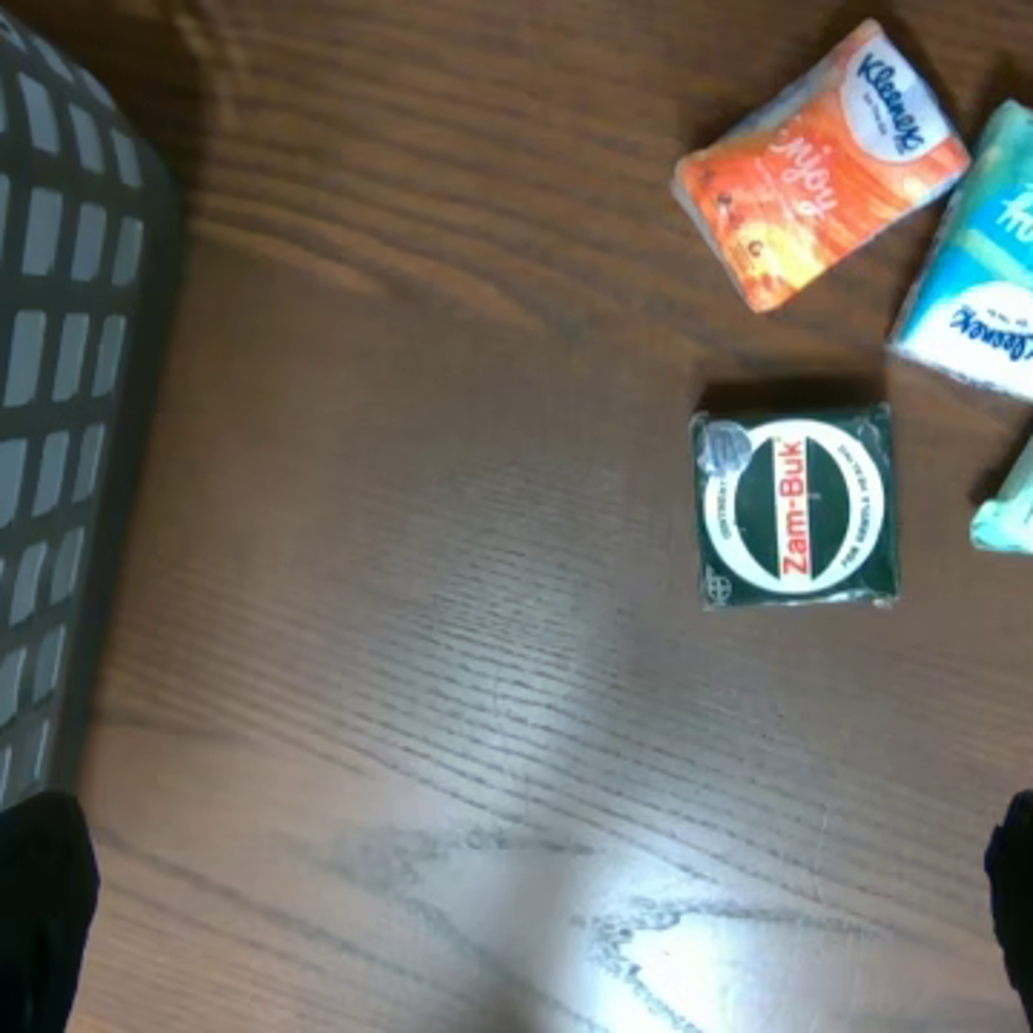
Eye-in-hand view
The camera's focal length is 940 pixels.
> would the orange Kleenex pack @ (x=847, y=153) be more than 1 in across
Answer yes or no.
Yes
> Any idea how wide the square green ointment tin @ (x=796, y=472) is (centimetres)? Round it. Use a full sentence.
The real width of the square green ointment tin @ (x=796, y=472) is roughly 6 cm.
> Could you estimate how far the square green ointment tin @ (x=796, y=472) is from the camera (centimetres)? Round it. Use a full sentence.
From the viewpoint of this photo, the square green ointment tin @ (x=796, y=472) is 29 cm away.
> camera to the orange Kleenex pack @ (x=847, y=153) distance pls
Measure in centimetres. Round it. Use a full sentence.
The range from the camera to the orange Kleenex pack @ (x=847, y=153) is 27 cm.
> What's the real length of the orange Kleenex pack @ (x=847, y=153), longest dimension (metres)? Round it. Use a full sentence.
Taking its longest dimension, the orange Kleenex pack @ (x=847, y=153) measures about 0.08 m.
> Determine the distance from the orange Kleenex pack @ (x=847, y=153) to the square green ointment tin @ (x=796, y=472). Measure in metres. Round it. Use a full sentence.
The straight-line distance between the orange Kleenex pack @ (x=847, y=153) and the square green ointment tin @ (x=796, y=472) is 0.09 m.
